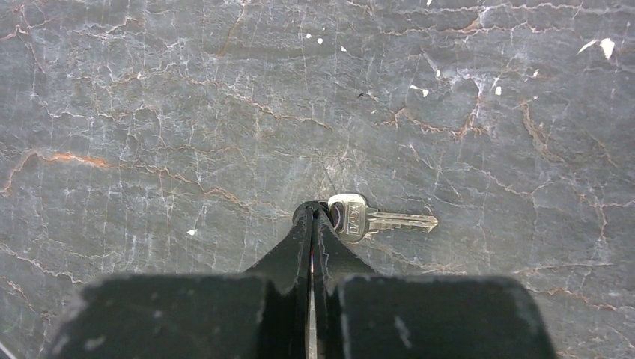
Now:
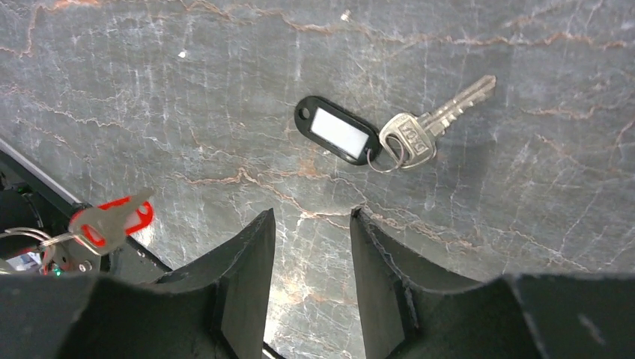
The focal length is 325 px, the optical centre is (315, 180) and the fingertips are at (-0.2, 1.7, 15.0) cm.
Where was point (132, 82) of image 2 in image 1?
[126, 246]
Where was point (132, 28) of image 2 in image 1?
[139, 196]
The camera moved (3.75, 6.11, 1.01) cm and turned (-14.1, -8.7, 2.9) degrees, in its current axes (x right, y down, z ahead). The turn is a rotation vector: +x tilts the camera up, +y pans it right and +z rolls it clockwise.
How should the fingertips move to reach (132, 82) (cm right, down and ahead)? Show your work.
Match in image 1: (126, 246)
Lens distortion: small
With the camera's turn undone = (126, 246) rotated by (14.1, 8.7, -2.9) degrees = (192, 171)
Disparity in y = 171 − 82 = 89 px
Pixels from centre = 171 − 180 = -9 px
Depth = (focal length × move down − pixels from centre × move ahead) ÷ disparity = (325 × 6.11 − (-9) × 1.01) ÷ 89 = (1985.75 − (-9.09)) ÷ 89 = 1994.84 ÷ 89 = 22.4 cm
Right of the camera ≈ -12.8 cm
Down from the camera ≈ -6.9 cm
Offset = (right, down, depth) − fingertips = (-12.8, -6.9, 22.4) − (-0.2, 1.7, 15.0) = (-12.6, -8.6, 7.4) cm
Is that point where the fingertips would close? no
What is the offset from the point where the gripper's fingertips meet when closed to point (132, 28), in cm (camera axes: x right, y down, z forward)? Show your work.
Match in image 1: (139, 196)
Lens distortion: small
With the camera's turn undone = (139, 196) rotated by (14.1, 8.7, -2.9) degrees = (195, 124)
Disparity in y = 124 − 28 = 96 px
Pixels from centre = 124 − 180 = -56 px
Depth = (focal length × move down − pixels from centre × move ahead) ÷ disparity = (325 × 6.11 − (-56) × 1.01) ÷ 96 = (1985.75 − (-56.56)) ÷ 96 = 2042.31 ÷ 96 = 21.3 cm
Right of the camera ≈ -12.1 cm
Down from the camera ≈ -10.1 cm
Offset = (right, down, depth) − fingertips = (-12.1, -10.1, 21.3) − (-0.2, 1.7, 15.0) = (-11.9, -11.8, 6.3) cm
Is that point where the fingertips would close? no
